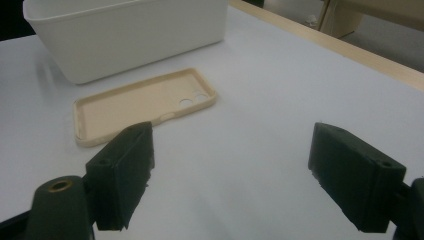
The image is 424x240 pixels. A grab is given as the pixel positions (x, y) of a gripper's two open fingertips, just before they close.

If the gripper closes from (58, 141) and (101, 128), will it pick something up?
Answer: Yes

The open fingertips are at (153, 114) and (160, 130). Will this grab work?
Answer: Yes

